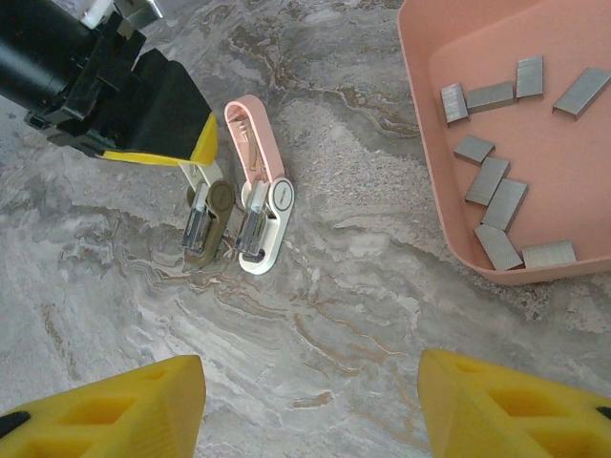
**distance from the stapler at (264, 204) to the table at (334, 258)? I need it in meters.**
0.059m

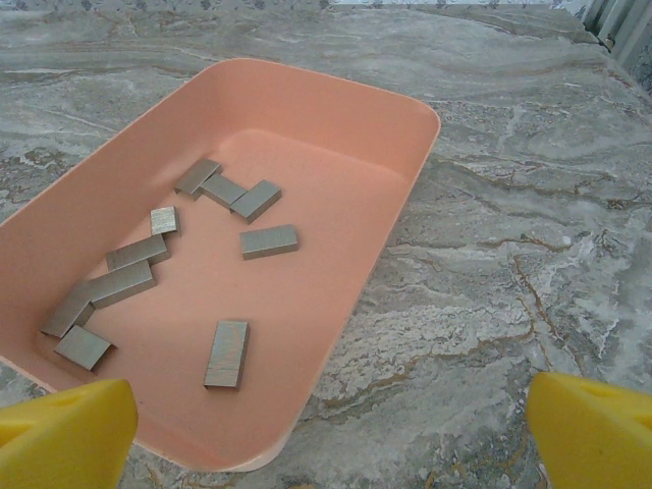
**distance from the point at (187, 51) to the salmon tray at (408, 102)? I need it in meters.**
0.214m

